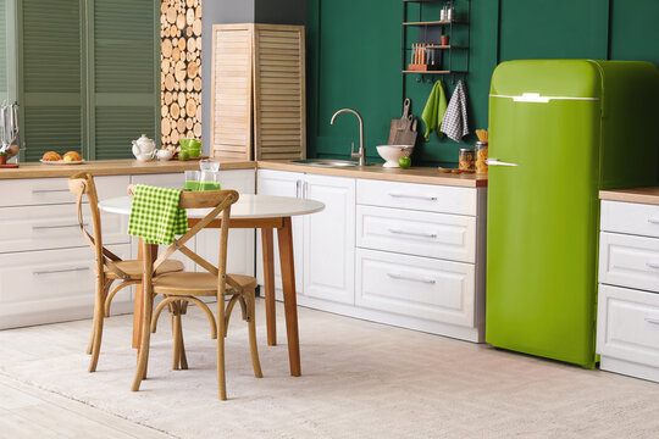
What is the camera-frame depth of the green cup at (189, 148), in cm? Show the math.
Edge pixels: (179, 148), (202, 148)
True size across the line of sight ≈ 13.1 cm
Size in the image = 202 - 179 = 23 px
Focal length ≈ 1040 px
Distance = focal length × true size / size in the image = 1040 × 13.1 / 23 = 592.3 cm
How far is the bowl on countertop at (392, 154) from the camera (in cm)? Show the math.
Edge pixels: (376, 151), (412, 151)
True size across the line of sight ≈ 19.2 cm
Size in the image = 412 - 376 = 36 px
Distance = focal length × true size / size in the image = 1040 × 19.2 / 36 = 554.7 cm
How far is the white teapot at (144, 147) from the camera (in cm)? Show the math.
Edge pixels: (144, 134), (144, 161)
True size across the line of sight ≈ 15.6 cm
Size in the image = 161 - 134 = 27 px
Distance = focal length × true size / size in the image = 1040 × 15.6 / 27 = 600.9 cm
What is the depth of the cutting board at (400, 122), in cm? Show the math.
Edge pixels: (405, 98), (400, 144)
True size across the line of sight ≈ 26.4 cm
Size in the image = √((405 - 400)² + (144 - 98)²) = 46 px
Distance = focal length × true size / size in the image = 1040 × 26.4 / 46 = 596.9 cm
